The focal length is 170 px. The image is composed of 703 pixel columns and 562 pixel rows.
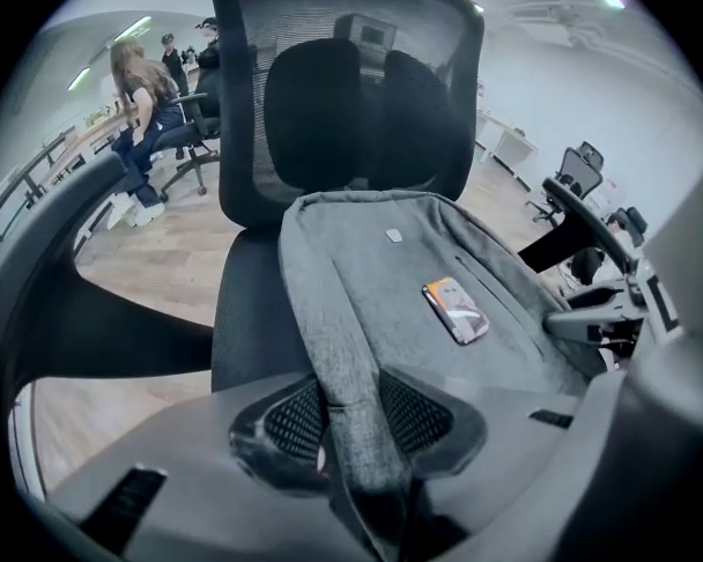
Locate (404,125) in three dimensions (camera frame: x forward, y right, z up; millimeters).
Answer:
(225, 85, 259)

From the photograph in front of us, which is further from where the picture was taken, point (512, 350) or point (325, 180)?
point (325, 180)

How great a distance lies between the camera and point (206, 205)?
88.5 cm

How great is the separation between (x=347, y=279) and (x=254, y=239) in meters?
0.174

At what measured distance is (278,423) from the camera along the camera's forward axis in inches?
2.30

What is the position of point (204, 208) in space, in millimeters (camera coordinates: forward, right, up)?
(869, -931, 450)

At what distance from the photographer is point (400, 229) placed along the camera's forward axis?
21.9cm

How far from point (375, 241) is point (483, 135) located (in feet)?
15.499

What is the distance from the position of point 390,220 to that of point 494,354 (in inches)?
7.89

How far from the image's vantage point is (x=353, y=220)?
209 millimetres

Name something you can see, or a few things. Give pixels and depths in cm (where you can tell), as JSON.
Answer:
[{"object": "small orange-and-white tag", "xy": [454, 311]}, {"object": "black mesh-backed office chair", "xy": [345, 109]}, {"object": "seated person", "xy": [142, 118]}, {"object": "grey fabric backpack", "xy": [392, 291], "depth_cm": 16.0}]

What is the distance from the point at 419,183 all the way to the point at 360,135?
0.488 ft

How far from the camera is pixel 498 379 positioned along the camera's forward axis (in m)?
0.125

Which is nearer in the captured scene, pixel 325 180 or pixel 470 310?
pixel 470 310

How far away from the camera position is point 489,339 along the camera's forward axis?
142 mm

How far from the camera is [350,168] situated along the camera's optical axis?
25.2 centimetres

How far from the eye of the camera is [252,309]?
179 mm

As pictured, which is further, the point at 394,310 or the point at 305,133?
the point at 305,133
